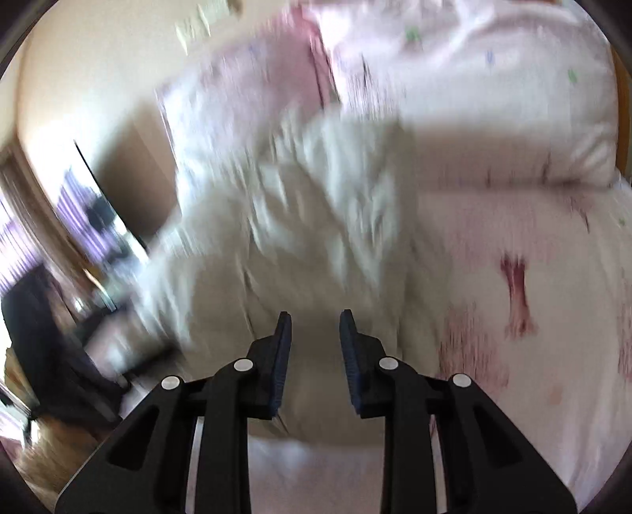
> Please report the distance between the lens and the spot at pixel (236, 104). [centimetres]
40.2 centimetres
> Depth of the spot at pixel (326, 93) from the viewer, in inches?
15.7 inches
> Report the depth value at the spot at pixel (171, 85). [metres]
0.402 metres
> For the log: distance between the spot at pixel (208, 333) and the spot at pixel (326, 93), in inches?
18.2 inches
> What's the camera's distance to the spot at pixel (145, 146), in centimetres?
68.6 centimetres
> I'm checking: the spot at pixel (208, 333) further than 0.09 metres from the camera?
yes
